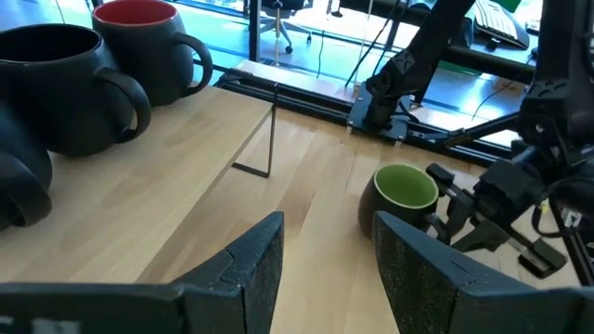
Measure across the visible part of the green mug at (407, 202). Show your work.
Physical size ≈ 10.3 cm
Opposite edges: (360, 198), (436, 205)
Size in pixels = √((436 − 360)² + (205 − 198)²) = 76 px
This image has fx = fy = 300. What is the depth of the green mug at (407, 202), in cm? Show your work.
Depth = focal length × physical size / size in pixels = 300 × 10.3 / 76 = 40.7 cm
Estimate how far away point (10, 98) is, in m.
0.237
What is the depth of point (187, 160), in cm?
32.6
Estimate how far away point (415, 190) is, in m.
0.430
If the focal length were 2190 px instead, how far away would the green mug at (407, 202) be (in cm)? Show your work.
Depth = focal length × physical size / size in pixels = 2190 × 10.3 / 76 = 296.8 cm
